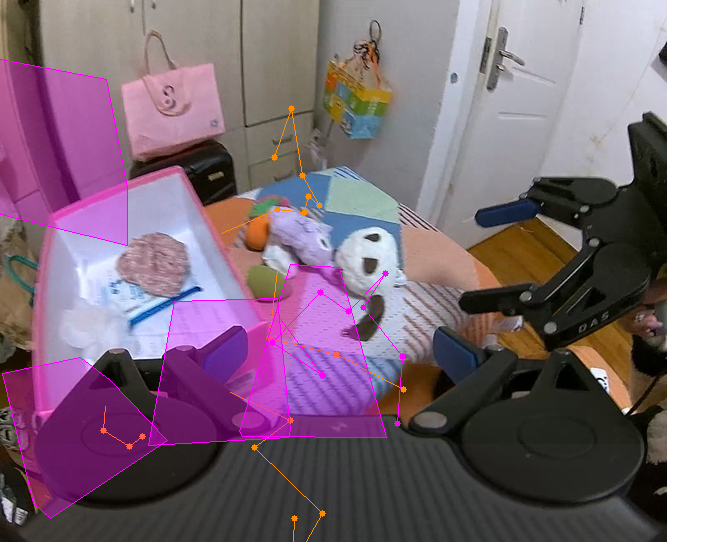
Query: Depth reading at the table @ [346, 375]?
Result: approximately 0.304 m
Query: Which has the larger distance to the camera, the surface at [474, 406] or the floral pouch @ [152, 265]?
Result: the floral pouch @ [152, 265]
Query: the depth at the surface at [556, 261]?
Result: approximately 1.466 m
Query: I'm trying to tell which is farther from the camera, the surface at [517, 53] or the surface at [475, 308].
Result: the surface at [517, 53]
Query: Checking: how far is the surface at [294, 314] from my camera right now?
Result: approximately 0.355 m
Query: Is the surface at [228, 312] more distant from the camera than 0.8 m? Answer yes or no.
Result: no
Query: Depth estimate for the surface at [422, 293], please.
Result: approximately 0.392 m
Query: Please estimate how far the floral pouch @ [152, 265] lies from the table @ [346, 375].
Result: approximately 0.246 m
